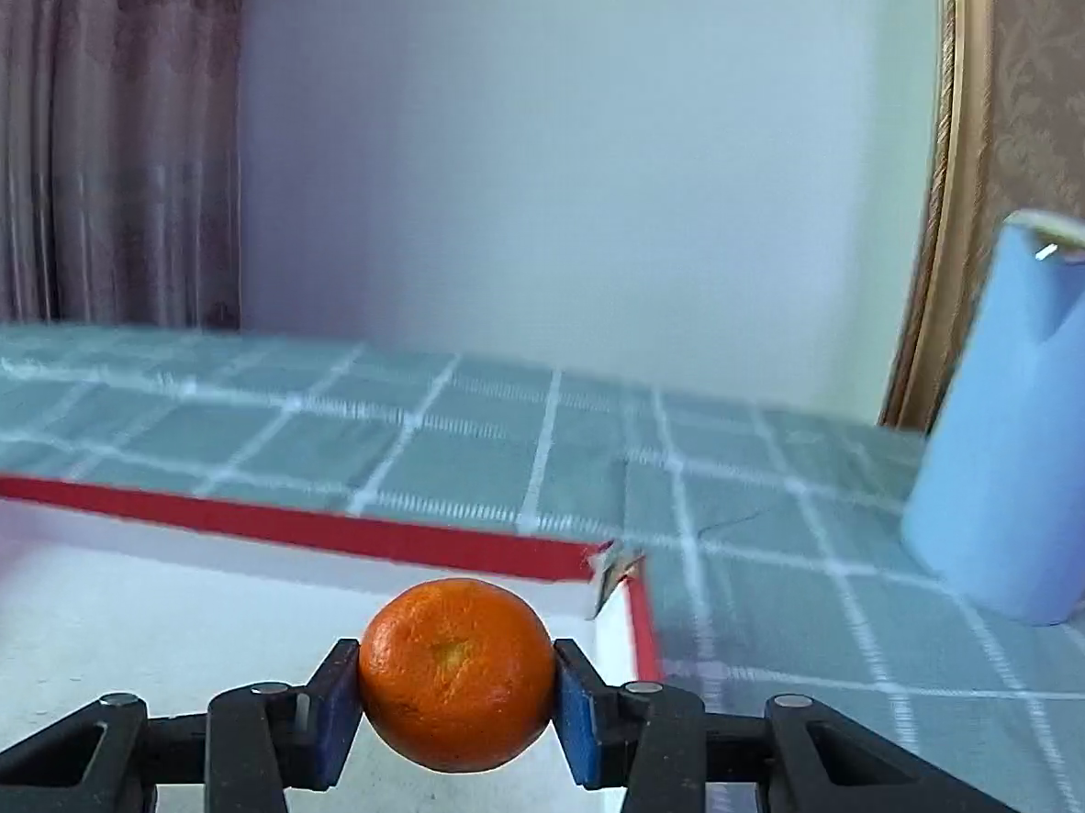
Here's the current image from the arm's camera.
1. How wide is the orange at 454,660 from the gripper's point of view?
(A) 36 millimeters (B) 60 millimeters (C) 13 millimeters (D) 21 millimeters
A
2. What distance separates the light blue kettle at 1021,482 from the tray at 164,598?
(A) 456 millimeters (B) 951 millimeters (C) 1981 millimeters
A
3. What's the camera's distance to the orange at 454,660?
(A) 27 millimeters (B) 57 millimeters (C) 120 millimeters
C
